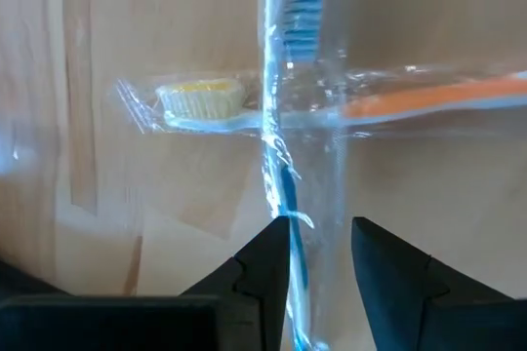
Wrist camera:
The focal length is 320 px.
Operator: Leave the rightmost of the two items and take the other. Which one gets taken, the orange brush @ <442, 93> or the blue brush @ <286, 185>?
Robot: the blue brush
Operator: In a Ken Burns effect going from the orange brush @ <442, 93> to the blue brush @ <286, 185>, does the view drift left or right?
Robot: left
